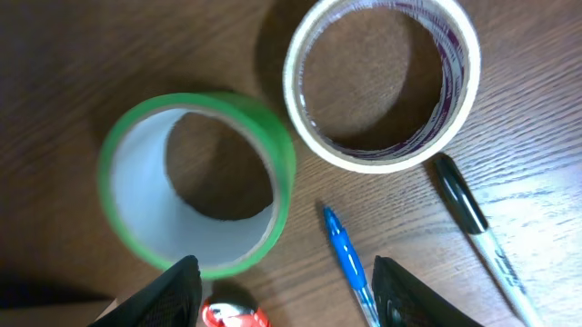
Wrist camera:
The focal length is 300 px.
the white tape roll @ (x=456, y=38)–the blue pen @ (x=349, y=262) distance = 133 mm
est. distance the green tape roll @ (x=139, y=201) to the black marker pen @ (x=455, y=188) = 171 mm
